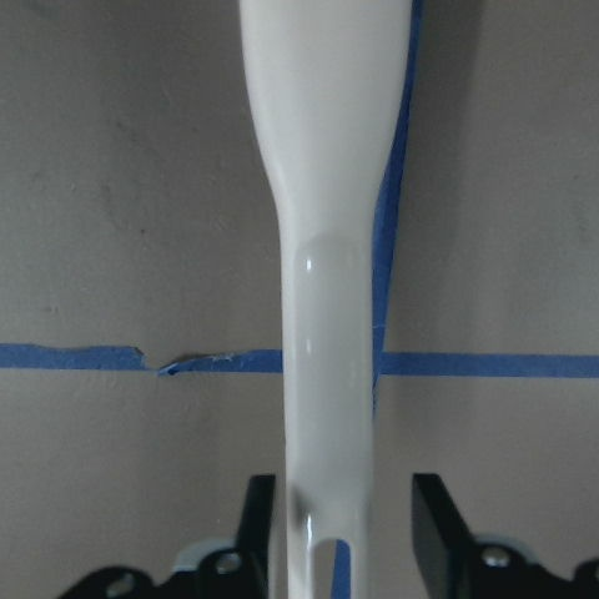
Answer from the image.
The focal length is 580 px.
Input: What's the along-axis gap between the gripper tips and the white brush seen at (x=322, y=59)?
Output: 14 millimeters
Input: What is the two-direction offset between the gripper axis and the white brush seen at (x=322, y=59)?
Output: 6 millimeters to the left, 125 millimeters up
